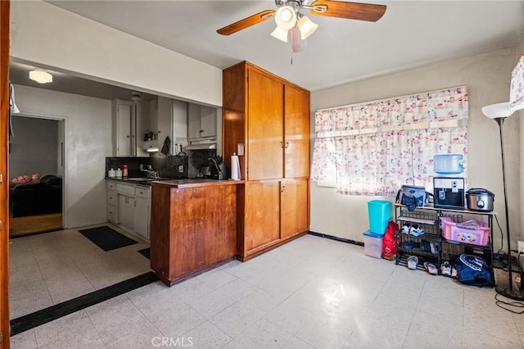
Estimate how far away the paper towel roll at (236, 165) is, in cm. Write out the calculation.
Edges: (234, 153), (235, 180)
Physical size ≈ 33.1 cm
Apparent size = √((235 - 234)² + (180 - 153)²) = 27 px
Focal length ≈ 230 px
Distance = focal length × physical size / apparent size = 230 × 33.1 / 27 = 282.0 cm
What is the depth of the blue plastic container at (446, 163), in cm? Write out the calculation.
Edges: (433, 164), (464, 164)
Physical size ≈ 35.9 cm
Apparent size = 464 - 433 = 31 px
Distance = focal length × physical size / apparent size = 230 × 35.9 / 31 = 266.4 cm
